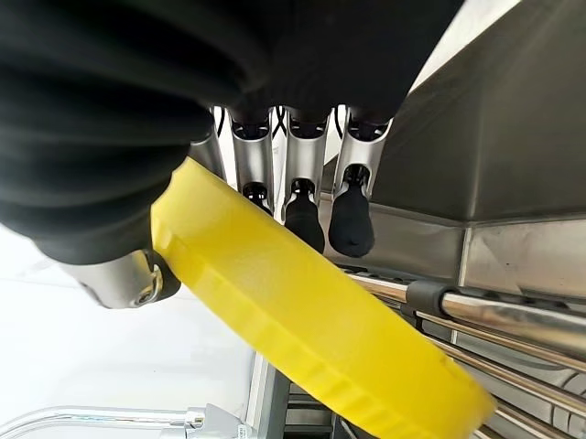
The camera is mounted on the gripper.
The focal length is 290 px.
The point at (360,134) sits 0.107 meters from the camera.
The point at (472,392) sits 0.101 meters from the camera.
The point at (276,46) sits 0.058 meters from the camera.
